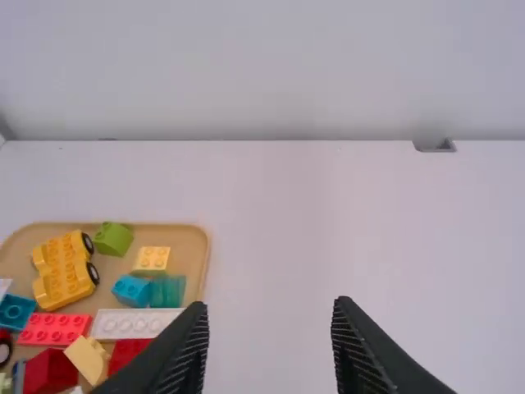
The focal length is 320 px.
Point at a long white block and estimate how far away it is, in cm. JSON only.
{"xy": [136, 325], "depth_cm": 32.7}
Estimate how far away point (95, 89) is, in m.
0.517
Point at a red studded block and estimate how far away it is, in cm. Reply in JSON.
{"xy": [54, 330], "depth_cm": 32.5}
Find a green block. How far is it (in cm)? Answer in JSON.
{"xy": [112, 238], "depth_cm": 39.3}
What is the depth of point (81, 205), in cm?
46.1
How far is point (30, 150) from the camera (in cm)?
54.7
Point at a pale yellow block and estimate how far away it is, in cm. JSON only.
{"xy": [89, 359], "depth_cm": 28.8}
